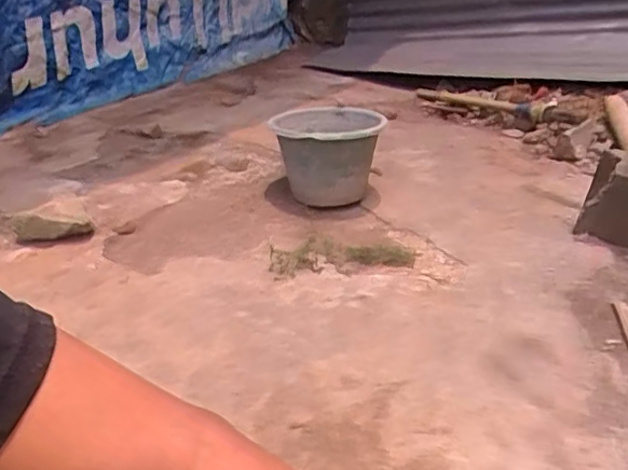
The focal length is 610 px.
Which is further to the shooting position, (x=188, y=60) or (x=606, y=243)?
(x=188, y=60)

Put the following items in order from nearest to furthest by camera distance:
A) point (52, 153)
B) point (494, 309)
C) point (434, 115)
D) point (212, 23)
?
point (494, 309), point (52, 153), point (434, 115), point (212, 23)

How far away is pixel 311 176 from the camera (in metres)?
1.37

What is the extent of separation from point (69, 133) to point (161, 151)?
10.55 inches

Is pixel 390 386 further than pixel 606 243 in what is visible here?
No

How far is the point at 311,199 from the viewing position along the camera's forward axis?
4.614ft

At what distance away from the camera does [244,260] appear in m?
1.22

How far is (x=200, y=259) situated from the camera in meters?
1.21

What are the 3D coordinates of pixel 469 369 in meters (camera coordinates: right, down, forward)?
(0.252, 0.217, 0.979)

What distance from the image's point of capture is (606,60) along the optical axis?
5.597 feet

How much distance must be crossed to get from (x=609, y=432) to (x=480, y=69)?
1.71 metres

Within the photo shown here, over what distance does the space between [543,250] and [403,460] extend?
2.088 ft

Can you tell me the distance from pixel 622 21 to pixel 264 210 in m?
1.35

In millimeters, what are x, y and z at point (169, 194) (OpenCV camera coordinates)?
(-343, -96, 1439)

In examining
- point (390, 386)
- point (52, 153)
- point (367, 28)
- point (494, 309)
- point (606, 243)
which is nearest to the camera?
point (390, 386)

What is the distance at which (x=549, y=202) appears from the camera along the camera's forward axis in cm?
150.1

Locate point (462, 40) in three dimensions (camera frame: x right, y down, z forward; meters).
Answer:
(0.541, -0.711, 2.207)

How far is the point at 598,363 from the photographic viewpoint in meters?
1.01

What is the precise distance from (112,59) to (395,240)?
1.10m

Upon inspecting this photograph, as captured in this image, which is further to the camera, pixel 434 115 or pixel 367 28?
pixel 367 28

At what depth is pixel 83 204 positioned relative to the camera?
4.137 ft

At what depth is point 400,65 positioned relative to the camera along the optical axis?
8.030ft

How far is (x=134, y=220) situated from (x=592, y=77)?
138.7 centimetres
